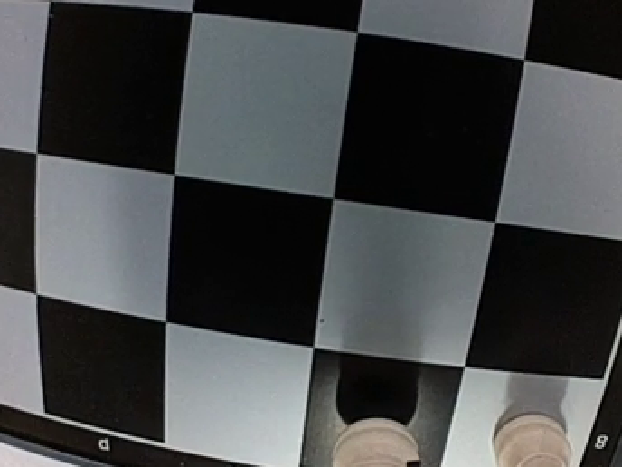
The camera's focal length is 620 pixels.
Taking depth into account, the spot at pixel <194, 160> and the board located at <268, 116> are 17 millimeters apart.
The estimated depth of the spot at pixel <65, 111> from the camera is 119 millimeters.
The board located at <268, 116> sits 115 millimeters from the camera.
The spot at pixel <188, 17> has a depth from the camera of 112 millimeters.
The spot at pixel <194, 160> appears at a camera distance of 119 millimeters.
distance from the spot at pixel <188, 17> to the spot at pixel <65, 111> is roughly 32 millimeters
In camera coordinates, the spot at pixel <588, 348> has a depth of 121 millimeters.
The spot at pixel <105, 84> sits 117 millimeters from the camera.
